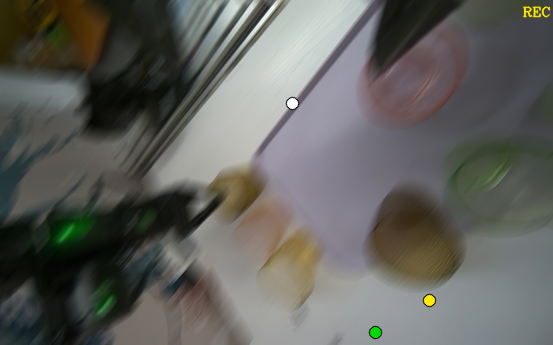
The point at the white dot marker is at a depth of 11.5 in.
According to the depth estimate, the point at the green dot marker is 14.8 in from the camera.
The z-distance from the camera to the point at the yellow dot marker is 12.0 in.
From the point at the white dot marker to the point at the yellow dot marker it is 14.1 in.
